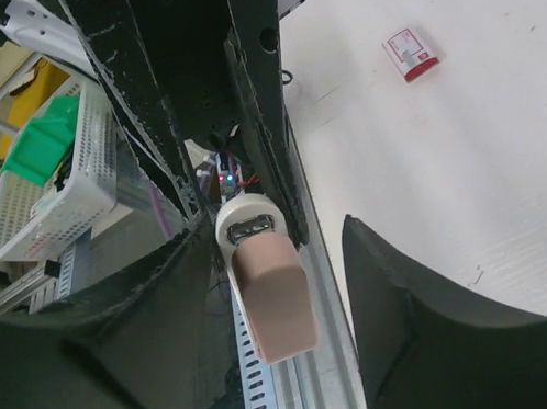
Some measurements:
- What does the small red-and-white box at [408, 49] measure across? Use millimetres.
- roughly 39 mm
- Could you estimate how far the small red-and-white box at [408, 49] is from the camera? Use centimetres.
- The camera is 47.0 cm from the small red-and-white box at [408, 49].
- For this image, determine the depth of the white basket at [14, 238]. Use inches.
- Its depth is about 26.4 in.
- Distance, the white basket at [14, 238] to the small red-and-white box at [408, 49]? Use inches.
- approx 25.3 in
